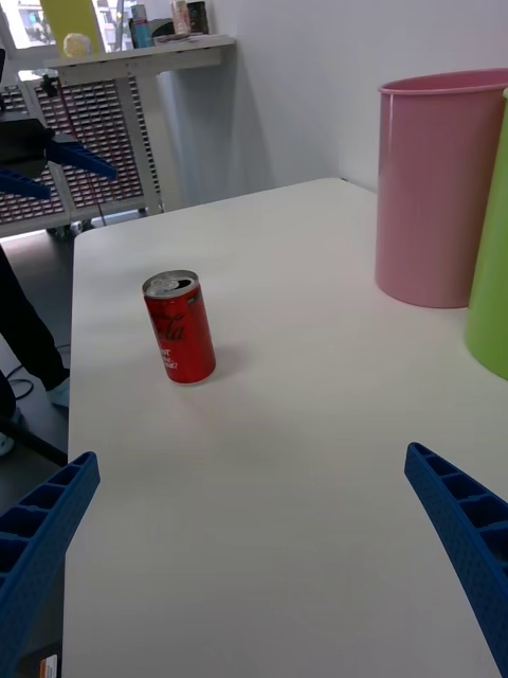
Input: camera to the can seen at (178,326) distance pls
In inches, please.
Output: About 14.6 inches from the camera.
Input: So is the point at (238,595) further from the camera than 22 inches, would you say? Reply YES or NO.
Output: NO
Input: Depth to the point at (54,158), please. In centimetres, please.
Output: It's roughly 49.7 centimetres from the lens.
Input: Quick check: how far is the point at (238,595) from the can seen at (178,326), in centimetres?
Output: Roughly 21.5 centimetres in a straight line.
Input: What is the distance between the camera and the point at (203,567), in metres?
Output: That's 0.265 metres.
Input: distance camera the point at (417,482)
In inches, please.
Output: Roughly 5.1 inches from the viewpoint.
